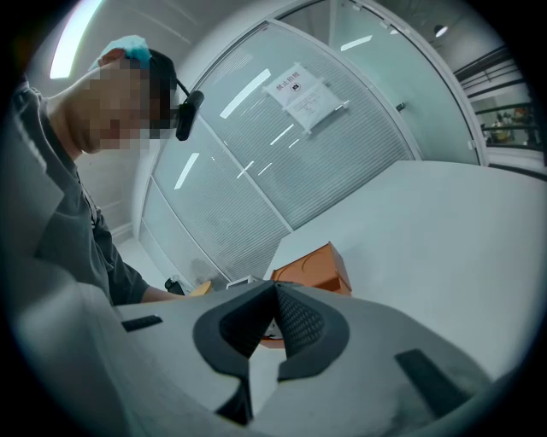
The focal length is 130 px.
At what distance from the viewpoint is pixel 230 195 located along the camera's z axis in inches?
42.23

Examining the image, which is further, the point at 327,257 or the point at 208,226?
the point at 208,226

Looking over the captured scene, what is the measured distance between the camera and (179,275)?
1958 mm

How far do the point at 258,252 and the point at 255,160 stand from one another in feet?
2.65

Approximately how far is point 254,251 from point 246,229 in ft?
0.78

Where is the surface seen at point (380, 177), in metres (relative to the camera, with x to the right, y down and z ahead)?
(0.607, -0.219, 0.595)

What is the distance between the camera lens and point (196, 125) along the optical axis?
0.93 m

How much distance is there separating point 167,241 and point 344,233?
2311 millimetres

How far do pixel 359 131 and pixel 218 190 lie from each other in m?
1.18

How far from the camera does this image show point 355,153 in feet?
2.35

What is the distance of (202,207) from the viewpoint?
3.960 feet

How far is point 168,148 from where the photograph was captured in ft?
3.60

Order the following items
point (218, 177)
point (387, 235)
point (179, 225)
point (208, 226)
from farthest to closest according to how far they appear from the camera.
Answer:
point (179, 225) > point (208, 226) > point (218, 177) > point (387, 235)

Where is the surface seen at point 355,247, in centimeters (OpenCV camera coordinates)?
(27.2, 10.3, 38.1)

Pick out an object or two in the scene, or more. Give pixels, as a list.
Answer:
- notice (303, 91)

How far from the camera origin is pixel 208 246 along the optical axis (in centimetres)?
138.2

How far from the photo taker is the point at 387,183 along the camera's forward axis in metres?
0.50

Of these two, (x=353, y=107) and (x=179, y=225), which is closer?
(x=353, y=107)
